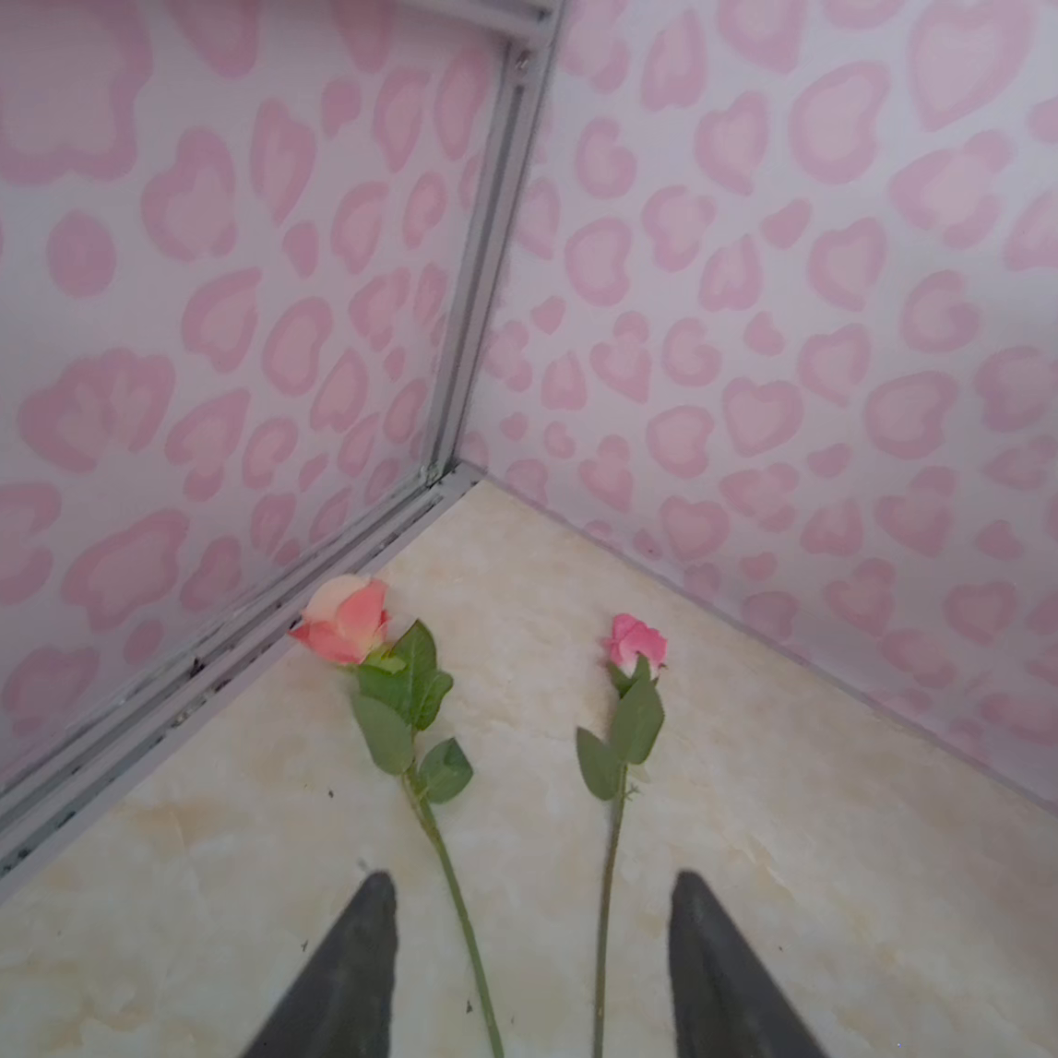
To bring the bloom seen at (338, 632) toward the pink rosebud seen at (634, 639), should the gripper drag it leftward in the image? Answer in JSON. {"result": "no"}
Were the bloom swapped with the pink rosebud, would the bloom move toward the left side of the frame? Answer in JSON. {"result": "no"}
